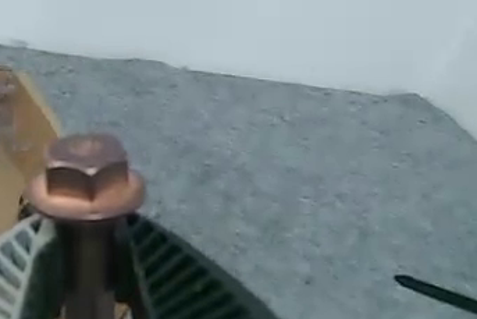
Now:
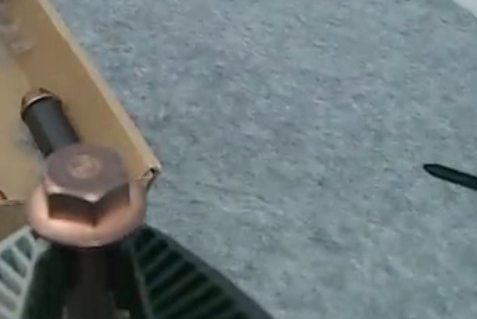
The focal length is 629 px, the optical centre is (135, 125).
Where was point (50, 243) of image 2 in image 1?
on the gripper
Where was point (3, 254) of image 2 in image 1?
on the gripper
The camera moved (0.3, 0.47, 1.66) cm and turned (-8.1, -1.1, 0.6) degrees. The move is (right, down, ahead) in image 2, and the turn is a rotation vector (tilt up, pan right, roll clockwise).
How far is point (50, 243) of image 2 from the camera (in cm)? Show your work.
In image 1: it moves with the camera, so can't triangulate
Depth ≈ 11.4 cm
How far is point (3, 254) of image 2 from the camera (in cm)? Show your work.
In image 1: it moves with the camera, so can't triangulate
Depth ≈ 11.3 cm
